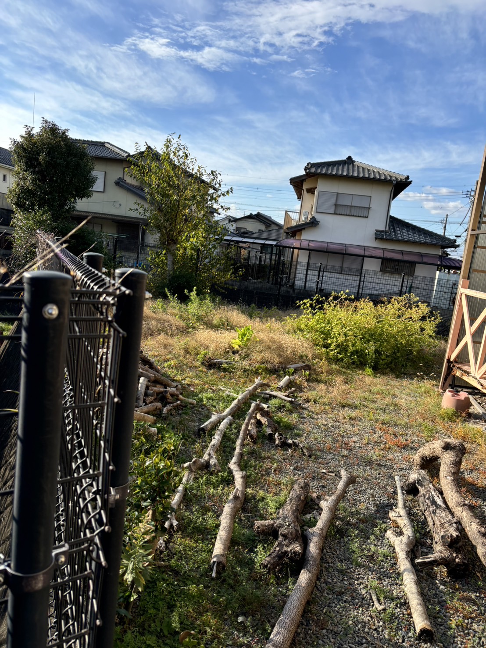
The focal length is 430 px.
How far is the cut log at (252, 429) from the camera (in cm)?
498.0
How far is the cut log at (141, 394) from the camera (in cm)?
522.7
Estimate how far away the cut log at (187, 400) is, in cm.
565.2
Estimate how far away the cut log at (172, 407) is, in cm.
528.5
